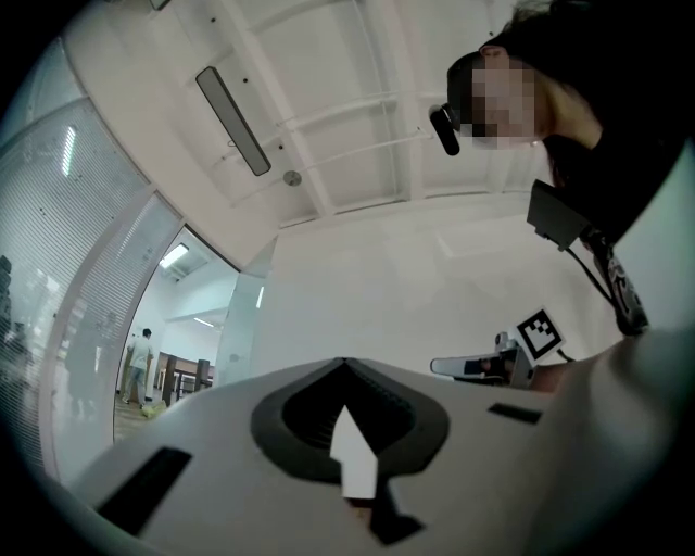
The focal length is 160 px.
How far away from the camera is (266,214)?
8.641ft

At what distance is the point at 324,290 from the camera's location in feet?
6.183

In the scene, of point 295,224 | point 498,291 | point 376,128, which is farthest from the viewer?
point 295,224

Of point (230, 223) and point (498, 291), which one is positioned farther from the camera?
point (230, 223)

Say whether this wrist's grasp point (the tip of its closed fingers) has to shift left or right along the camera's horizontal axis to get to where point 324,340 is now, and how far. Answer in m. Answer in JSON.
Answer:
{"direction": "left", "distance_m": 0.225}

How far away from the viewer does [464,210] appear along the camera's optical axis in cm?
201.3

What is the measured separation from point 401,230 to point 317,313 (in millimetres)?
1506

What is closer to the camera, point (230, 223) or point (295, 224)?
point (230, 223)

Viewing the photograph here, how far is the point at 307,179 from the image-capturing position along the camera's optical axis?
2137mm

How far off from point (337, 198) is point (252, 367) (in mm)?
2716

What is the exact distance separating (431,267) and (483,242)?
810 millimetres

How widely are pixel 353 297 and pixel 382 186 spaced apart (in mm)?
1890

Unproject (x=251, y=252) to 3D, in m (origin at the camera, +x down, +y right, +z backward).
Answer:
(-0.352, -1.337, -2.118)

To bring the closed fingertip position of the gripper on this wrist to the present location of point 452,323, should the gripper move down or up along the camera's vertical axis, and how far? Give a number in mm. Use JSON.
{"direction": "down", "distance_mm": 356}

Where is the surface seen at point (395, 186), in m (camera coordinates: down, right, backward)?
(-1.460, 0.794, -2.369)

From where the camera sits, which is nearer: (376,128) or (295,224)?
(376,128)

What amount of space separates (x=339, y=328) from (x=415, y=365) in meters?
0.778

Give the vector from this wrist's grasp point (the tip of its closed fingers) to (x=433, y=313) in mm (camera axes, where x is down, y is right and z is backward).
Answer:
(279, 799, -1279)

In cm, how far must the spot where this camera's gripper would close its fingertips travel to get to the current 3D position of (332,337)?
154.3

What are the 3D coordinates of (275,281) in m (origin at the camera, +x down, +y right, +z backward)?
(0.062, -0.980, -2.165)

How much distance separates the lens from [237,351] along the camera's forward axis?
1468mm

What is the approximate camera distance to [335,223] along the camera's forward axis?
2.599 meters

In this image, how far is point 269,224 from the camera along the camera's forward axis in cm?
269.1

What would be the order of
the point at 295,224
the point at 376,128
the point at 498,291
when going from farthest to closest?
1. the point at 295,224
2. the point at 376,128
3. the point at 498,291

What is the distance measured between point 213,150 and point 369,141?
207.9 cm

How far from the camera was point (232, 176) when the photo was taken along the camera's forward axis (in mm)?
1866

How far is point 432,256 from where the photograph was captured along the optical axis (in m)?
1.717
